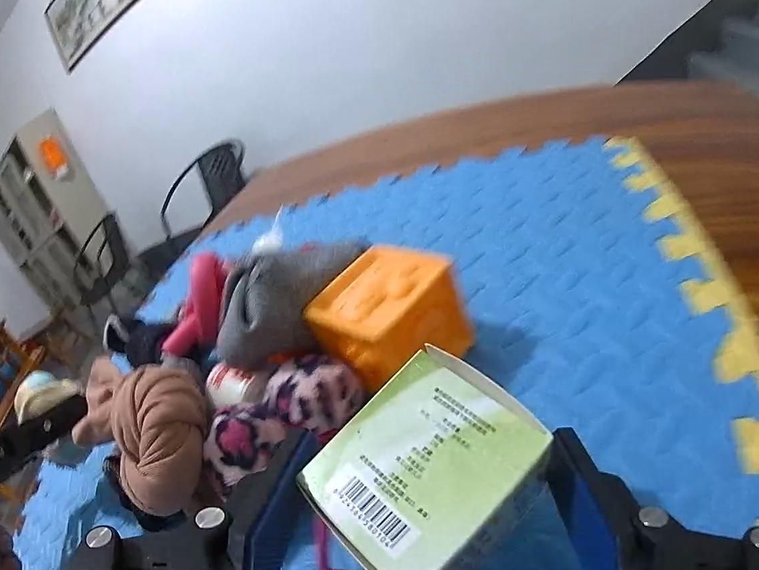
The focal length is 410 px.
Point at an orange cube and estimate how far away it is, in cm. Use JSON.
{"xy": [395, 301], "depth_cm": 17.7}
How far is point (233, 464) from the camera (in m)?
0.150
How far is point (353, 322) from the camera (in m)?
0.175
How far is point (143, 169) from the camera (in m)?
2.104
